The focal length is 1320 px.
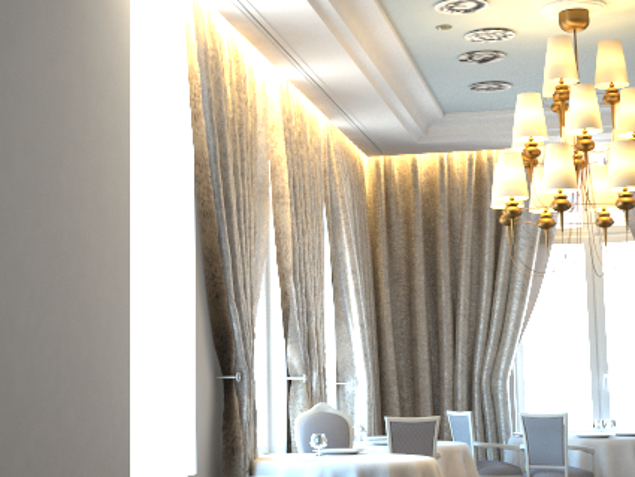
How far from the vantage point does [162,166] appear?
960 cm

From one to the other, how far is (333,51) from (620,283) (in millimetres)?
12219

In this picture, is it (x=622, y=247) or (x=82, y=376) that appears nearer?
(x=82, y=376)

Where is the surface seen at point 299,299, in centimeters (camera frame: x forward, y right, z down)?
(1206, -17, 55)

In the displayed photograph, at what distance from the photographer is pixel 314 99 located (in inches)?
495

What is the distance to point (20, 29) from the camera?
261 inches

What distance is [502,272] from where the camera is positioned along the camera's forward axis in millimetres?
15306

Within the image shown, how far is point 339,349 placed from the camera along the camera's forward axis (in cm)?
1439

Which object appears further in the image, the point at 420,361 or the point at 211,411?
the point at 420,361

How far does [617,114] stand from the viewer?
10667mm

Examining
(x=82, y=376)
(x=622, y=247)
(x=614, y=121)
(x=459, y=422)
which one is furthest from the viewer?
(x=622, y=247)

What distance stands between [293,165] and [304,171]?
14.5 inches

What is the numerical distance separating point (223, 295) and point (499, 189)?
228 cm

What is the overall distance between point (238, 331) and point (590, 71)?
498 centimetres

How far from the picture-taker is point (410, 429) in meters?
11.4

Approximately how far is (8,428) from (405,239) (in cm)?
989

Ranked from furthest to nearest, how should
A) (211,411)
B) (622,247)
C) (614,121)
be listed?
(622,247) > (614,121) > (211,411)

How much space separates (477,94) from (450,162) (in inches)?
81.8

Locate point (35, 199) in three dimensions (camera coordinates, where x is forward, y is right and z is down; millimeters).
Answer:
(6733, -1454, -199)

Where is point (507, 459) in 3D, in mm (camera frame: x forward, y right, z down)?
(14171, 1968, 2306)

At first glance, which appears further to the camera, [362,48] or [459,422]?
[459,422]

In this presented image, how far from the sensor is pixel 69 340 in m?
7.12

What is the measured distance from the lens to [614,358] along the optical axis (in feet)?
71.3
